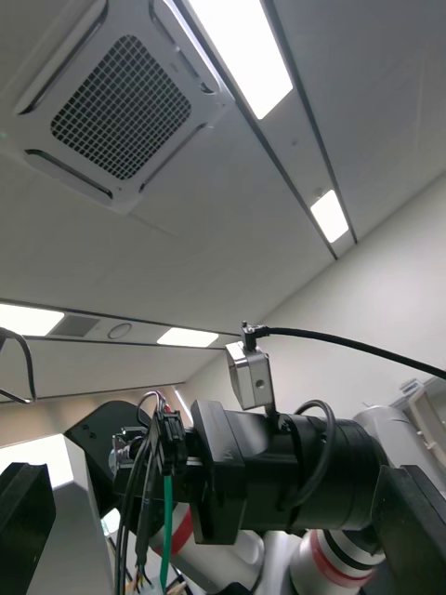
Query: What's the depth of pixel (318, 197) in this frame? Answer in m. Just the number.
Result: 3.405
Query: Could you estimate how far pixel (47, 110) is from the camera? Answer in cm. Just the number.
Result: 140.1
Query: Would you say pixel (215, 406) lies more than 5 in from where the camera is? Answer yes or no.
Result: Yes
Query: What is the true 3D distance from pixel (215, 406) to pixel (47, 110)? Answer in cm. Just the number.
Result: 152.7
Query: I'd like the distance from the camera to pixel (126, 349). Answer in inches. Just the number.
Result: 145.2
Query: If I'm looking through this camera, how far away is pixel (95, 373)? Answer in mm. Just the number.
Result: 3744
